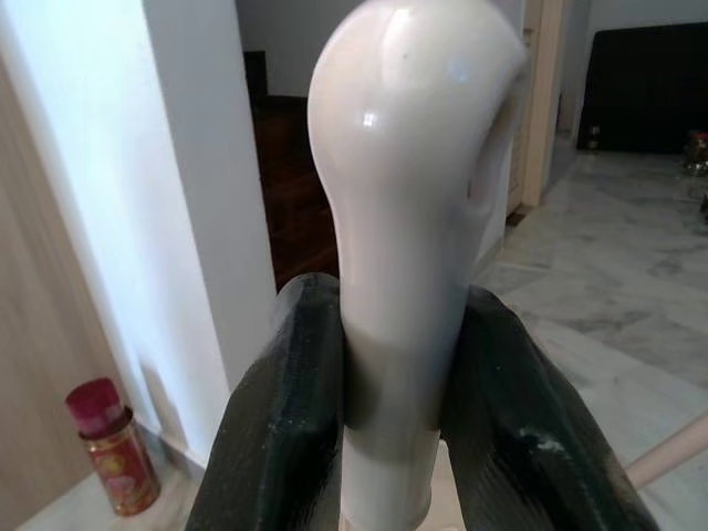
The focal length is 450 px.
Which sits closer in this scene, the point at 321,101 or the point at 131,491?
the point at 321,101

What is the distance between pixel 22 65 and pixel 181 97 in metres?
0.424

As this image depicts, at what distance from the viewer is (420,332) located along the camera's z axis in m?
0.069

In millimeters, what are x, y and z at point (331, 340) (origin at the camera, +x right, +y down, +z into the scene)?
(-4, 11, 66)

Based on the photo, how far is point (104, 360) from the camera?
3.518 ft

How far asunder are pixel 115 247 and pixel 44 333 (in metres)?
0.293

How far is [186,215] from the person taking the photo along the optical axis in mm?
660

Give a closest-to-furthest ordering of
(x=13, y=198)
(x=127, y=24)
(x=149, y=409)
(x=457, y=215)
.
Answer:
(x=457, y=215), (x=127, y=24), (x=13, y=198), (x=149, y=409)

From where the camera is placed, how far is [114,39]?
593 mm

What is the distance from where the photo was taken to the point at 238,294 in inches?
30.62

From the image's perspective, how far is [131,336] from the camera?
3.177 ft

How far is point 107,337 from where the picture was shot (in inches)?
41.77

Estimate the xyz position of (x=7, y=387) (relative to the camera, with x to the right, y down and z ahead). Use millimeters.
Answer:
(-719, 253, 912)

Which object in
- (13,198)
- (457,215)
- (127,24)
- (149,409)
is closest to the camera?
(457,215)

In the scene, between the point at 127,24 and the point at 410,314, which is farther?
the point at 127,24

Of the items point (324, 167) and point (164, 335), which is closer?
point (324, 167)

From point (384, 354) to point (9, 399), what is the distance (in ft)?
3.765

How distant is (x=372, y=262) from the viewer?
0.065 metres

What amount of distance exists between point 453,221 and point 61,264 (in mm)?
1096

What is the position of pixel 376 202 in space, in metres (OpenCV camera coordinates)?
(0.002, -0.008, 0.060)

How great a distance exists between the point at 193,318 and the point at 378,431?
0.758 meters

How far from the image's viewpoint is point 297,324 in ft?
0.220
